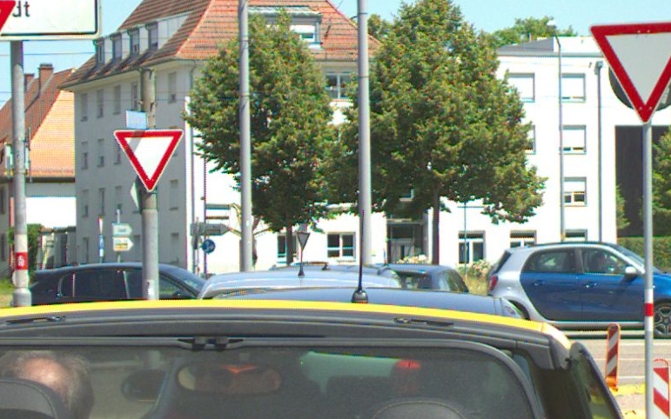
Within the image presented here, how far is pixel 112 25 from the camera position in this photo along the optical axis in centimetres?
2568

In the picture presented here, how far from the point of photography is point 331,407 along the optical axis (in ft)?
15.2

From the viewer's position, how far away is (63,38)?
2565 centimetres

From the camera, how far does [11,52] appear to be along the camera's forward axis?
21.5m

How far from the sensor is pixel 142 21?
25729 mm
